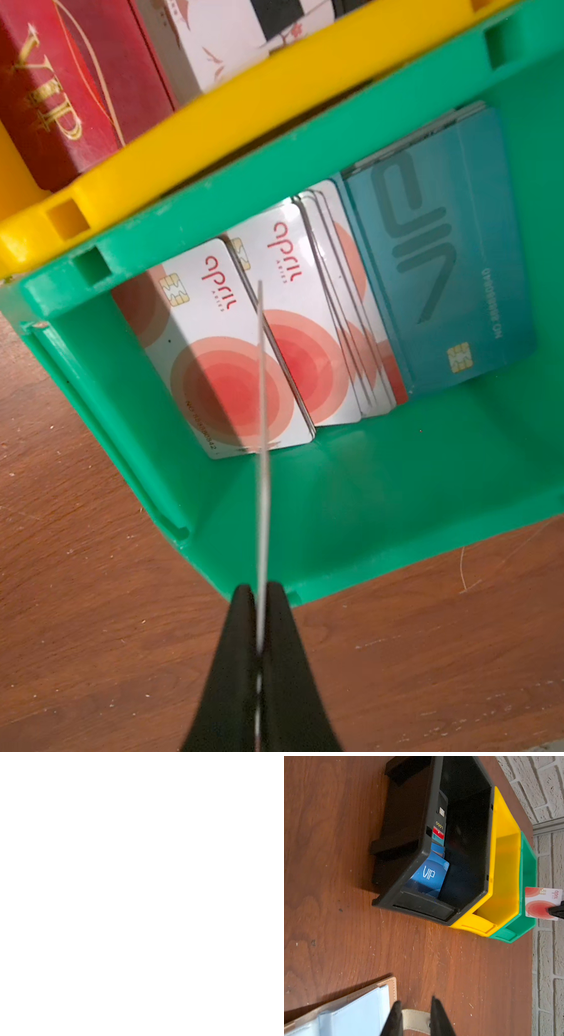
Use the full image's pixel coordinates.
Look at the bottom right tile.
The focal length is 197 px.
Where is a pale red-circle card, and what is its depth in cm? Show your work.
Location: (541, 900)
Opposite edges: (541, 918), (544, 888)
Size in pixels = √((544 − 541)² + (918 − 888)²) = 30 px
True size ≈ 5.7 cm
Distance from the camera = focal length × true size / size in pixels = 197 × 5.7 / 30 = 37.4 cm
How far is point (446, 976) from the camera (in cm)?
30.7
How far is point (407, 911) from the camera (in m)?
0.20
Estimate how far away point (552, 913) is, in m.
0.37
